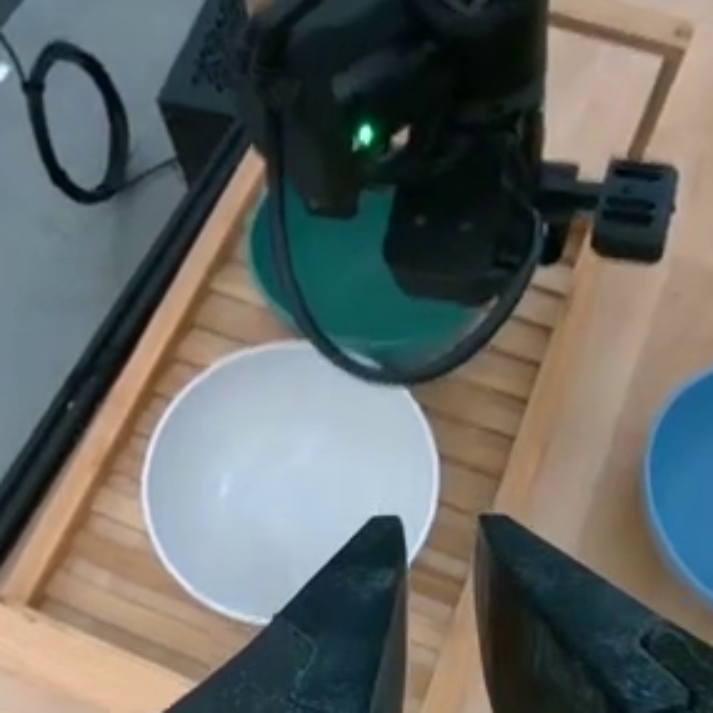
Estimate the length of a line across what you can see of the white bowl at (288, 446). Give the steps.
True size ≈ 15.1 cm
Edge pixels: (149, 529), (424, 415)
Size in the image = √((424 - 149)² + (529 - 415)²) = 298 px
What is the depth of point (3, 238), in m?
1.541
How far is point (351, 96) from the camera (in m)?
0.274
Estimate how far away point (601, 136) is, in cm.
59.1
